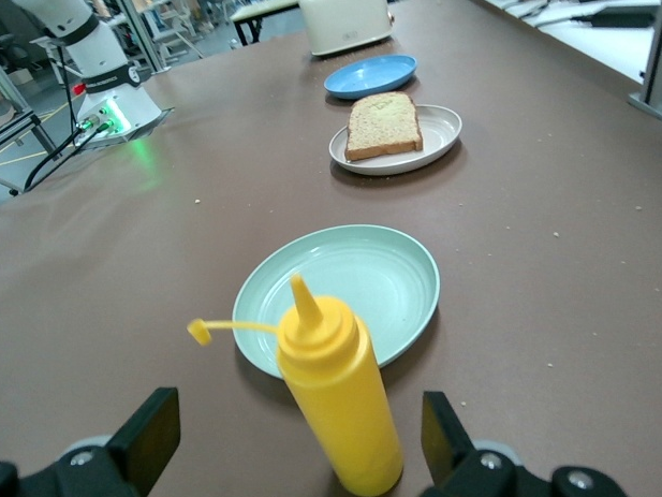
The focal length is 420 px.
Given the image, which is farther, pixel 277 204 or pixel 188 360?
pixel 277 204

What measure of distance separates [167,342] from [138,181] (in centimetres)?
46.7

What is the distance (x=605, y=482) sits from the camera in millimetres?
94

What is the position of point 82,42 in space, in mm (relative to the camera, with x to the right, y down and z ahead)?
(-567, -469, 939)

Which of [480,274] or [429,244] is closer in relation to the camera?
[480,274]

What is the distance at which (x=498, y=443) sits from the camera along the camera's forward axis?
27.5 cm

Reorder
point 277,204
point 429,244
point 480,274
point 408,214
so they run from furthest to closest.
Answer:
1. point 277,204
2. point 408,214
3. point 429,244
4. point 480,274

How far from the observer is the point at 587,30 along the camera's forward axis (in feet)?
2.744

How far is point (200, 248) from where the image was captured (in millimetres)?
557

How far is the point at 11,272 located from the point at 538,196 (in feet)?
2.476

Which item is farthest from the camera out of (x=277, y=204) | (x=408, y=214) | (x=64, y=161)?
(x=64, y=161)

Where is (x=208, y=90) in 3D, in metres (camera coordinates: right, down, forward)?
(-0.356, -0.459, 1.204)

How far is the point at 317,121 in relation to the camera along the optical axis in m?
0.803

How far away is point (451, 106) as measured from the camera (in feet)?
2.321

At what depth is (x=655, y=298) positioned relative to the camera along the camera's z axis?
329mm

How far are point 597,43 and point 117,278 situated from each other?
92.2 cm

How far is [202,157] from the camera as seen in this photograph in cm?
80.9

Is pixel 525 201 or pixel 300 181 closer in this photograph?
pixel 525 201

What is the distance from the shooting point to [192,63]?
1.588m

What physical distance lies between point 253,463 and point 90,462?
22.8 cm

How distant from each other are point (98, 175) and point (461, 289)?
2.671 ft

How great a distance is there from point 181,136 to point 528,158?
735 millimetres

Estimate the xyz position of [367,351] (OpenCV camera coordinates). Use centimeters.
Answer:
(1.7, 4.8, 19.4)
